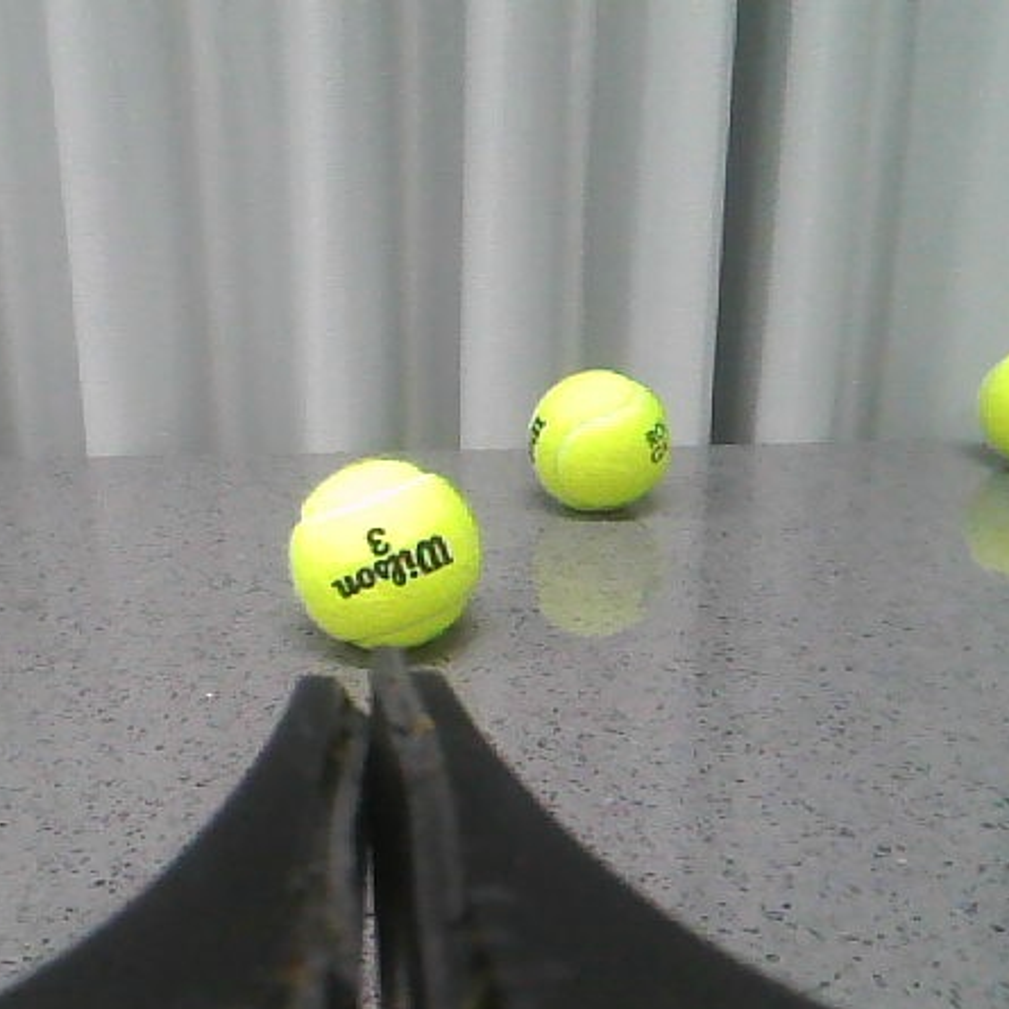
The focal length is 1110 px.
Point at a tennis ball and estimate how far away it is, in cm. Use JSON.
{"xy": [384, 556], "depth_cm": 37.2}
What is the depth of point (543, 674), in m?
0.38
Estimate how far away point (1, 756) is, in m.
0.34
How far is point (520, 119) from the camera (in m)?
0.62
